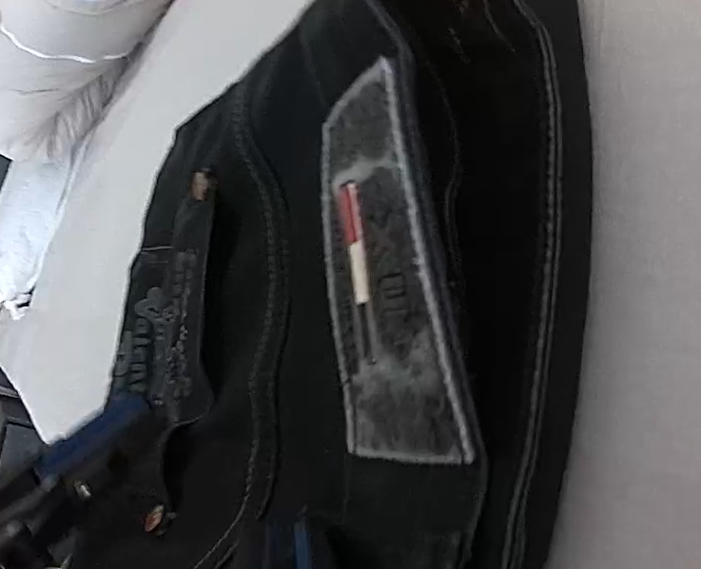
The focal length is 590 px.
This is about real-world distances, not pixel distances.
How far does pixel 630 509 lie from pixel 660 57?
112 mm

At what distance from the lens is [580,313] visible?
134mm

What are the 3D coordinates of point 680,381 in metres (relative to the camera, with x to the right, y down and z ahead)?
(0.071, 0.018, 0.111)

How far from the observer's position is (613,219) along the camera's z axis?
0.449 feet

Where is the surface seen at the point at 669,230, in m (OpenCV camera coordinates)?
(0.074, -0.015, 0.124)

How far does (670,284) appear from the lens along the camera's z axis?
0.12m

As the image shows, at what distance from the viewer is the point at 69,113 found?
3.257 ft

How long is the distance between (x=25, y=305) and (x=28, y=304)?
0.091ft

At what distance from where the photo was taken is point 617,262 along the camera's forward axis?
0.13 meters

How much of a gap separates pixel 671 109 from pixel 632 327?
0.186 feet

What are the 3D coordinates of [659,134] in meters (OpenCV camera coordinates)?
(0.078, -0.040, 0.132)

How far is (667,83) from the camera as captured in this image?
0.13 m

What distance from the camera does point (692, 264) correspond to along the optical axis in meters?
0.12

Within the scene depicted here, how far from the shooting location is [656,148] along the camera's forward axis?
0.13 meters

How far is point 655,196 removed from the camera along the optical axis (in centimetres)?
12.9
